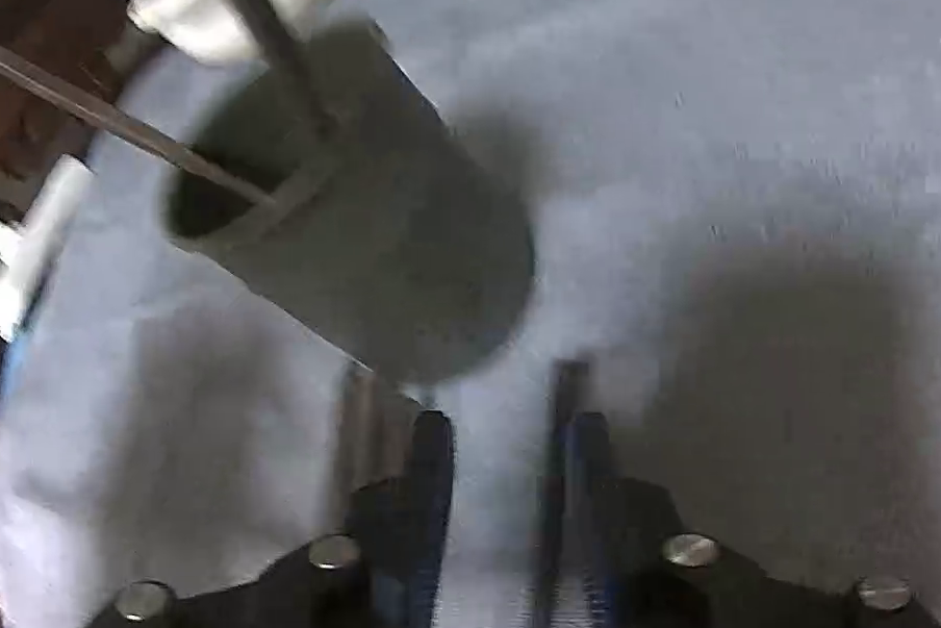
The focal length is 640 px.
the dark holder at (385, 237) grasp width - 67 mm.
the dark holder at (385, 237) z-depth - 157 mm.
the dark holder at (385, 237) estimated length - 113 mm.
